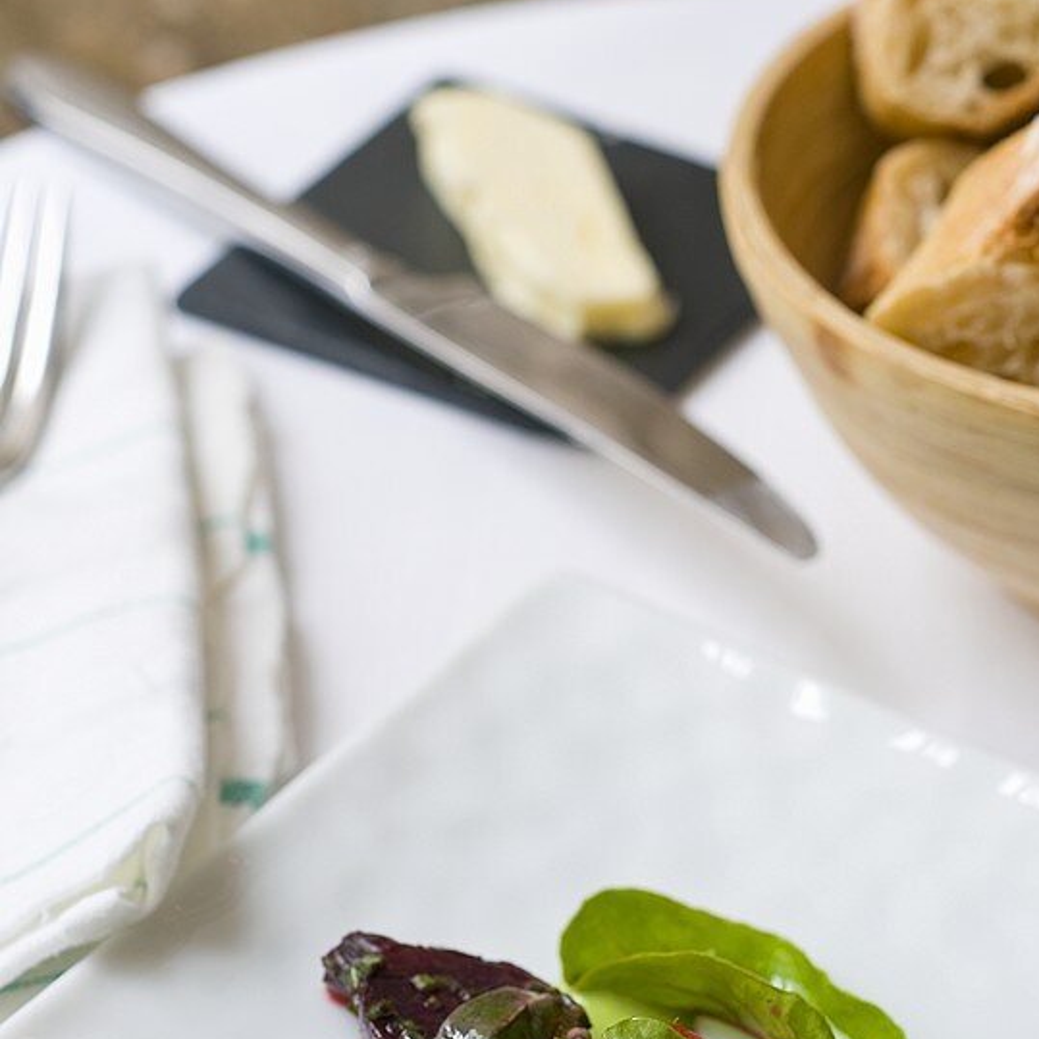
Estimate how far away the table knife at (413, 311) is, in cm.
87.5
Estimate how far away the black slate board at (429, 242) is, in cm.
93.6
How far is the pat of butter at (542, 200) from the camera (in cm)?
93.7
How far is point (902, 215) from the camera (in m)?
0.814
